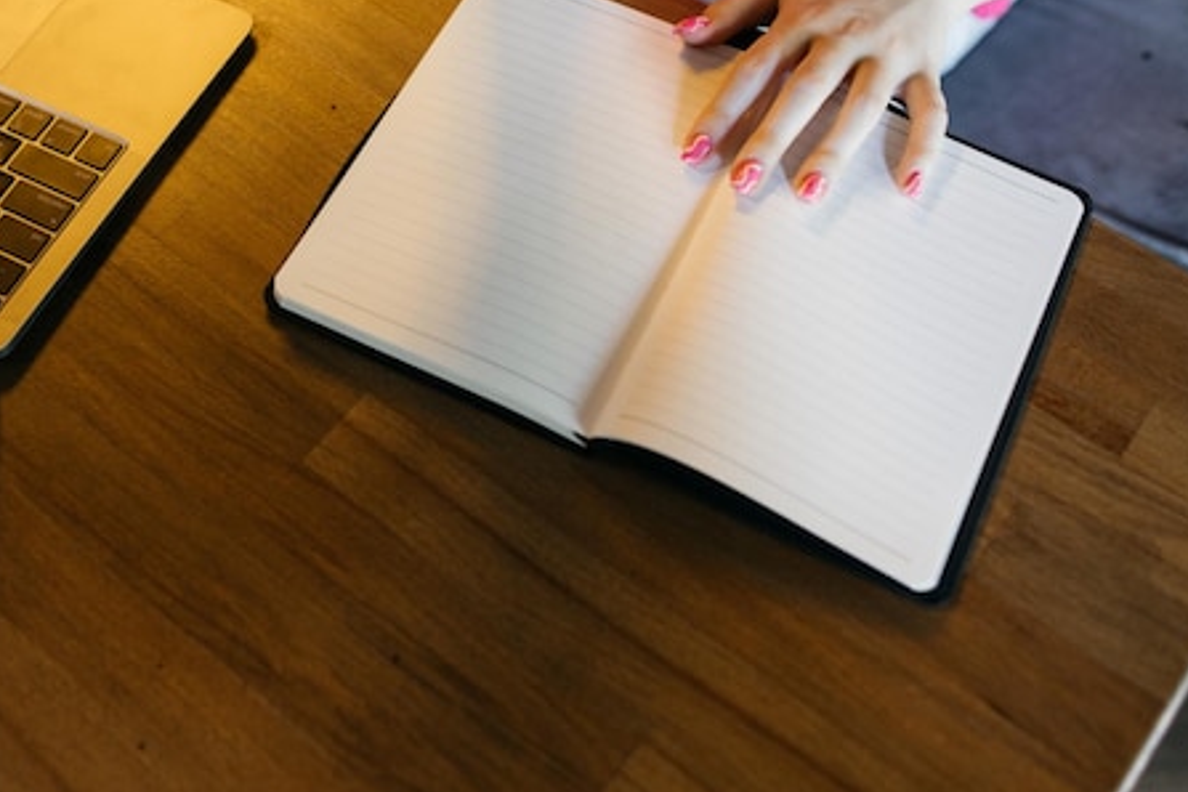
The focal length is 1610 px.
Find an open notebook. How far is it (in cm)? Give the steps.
Position in the image: (689, 277)
Edges: (362, 150), (1016, 405)
Size in pixels = √((1016 − 362)² + (405 − 150)²) = 702 px
Physical size ≈ 33.0 cm
Distance from the camera = focal length × physical size ÷ size in pixels = 1610 × 33.0 ÷ 702 = 75.7 cm
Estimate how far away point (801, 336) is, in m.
0.734
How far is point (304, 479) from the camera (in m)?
0.757
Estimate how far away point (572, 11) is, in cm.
83.7
